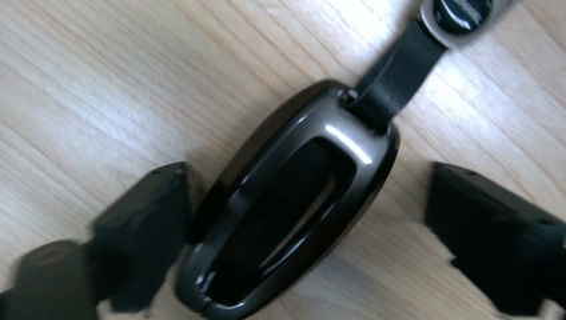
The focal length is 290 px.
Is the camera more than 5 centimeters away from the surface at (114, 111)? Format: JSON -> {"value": true}
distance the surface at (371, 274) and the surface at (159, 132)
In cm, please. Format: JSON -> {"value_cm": 9.2}
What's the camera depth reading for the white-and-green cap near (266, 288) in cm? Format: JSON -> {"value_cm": null}
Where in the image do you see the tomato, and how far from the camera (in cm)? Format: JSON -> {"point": null, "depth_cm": null}
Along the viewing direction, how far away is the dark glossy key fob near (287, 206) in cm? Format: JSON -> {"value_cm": 7.9}
